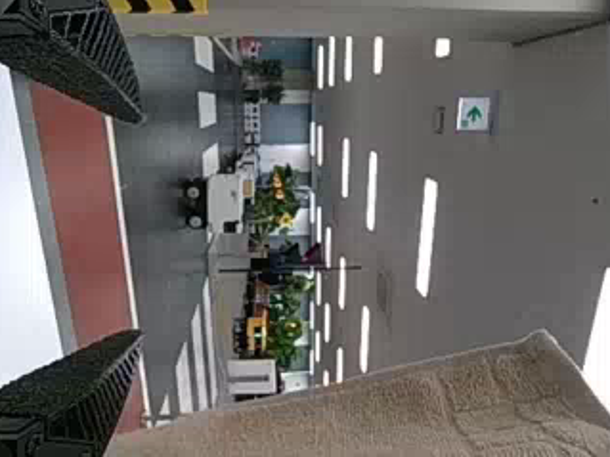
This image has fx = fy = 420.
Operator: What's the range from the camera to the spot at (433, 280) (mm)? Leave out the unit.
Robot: 4236
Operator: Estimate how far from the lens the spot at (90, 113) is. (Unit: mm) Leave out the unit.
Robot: 2487
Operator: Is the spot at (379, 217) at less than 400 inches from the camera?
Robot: Yes
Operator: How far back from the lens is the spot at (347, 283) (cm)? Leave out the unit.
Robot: 873.7
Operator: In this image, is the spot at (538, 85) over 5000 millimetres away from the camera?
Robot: No
